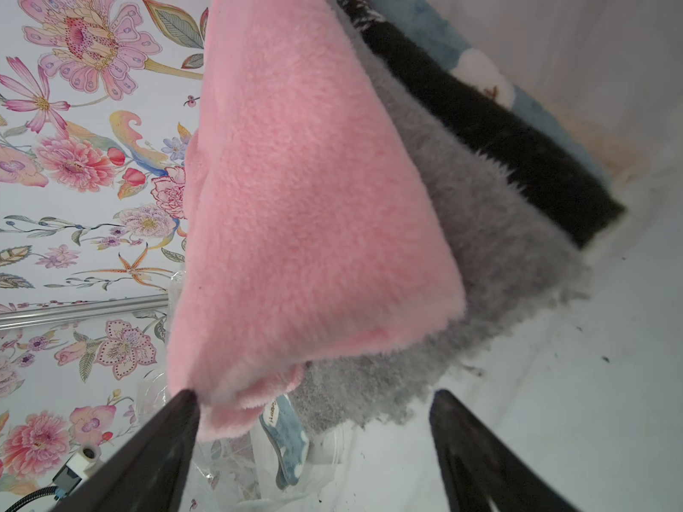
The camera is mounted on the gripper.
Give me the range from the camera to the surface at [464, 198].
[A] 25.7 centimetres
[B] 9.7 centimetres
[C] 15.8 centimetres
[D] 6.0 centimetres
[B]
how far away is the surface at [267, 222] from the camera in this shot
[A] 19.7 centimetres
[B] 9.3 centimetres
[B]
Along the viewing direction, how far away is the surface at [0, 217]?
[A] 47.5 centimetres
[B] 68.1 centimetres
[A]
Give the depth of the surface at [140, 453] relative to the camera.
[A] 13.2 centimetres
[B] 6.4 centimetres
[B]
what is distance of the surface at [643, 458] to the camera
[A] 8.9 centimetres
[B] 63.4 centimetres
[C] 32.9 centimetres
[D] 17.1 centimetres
[D]
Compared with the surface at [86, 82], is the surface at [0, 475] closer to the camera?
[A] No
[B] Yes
[A]
